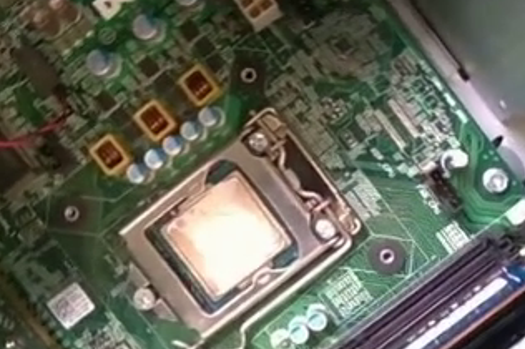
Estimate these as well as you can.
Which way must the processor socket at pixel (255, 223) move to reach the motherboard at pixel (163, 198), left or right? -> Left
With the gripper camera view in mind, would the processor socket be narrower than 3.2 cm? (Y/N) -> N
